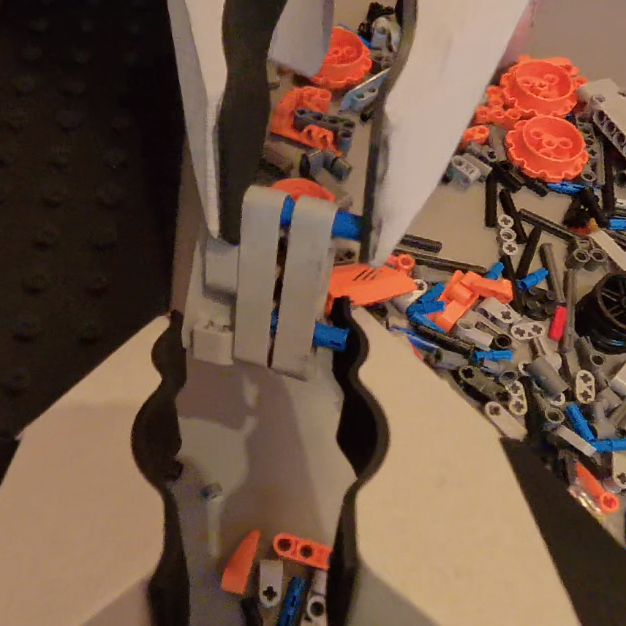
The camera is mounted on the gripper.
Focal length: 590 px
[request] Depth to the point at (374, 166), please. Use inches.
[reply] about 4.1 inches
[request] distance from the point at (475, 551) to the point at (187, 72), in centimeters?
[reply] about 9.5 centimeters
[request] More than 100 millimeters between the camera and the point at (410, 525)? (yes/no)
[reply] no
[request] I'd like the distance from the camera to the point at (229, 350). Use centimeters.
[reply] about 12.9 centimeters
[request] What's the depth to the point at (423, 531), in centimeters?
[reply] about 7.6 centimeters
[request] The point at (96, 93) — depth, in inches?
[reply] about 11.0 inches
